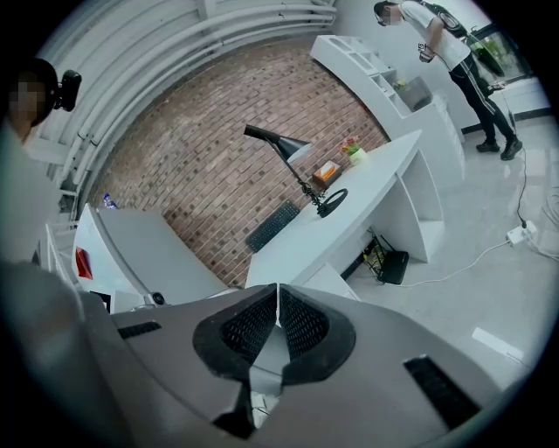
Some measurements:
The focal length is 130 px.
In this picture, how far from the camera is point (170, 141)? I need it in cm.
The camera is 76.8 cm from point (170, 141).

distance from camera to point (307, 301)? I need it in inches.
Its depth is about 3.0 in.

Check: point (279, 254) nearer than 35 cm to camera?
Nope

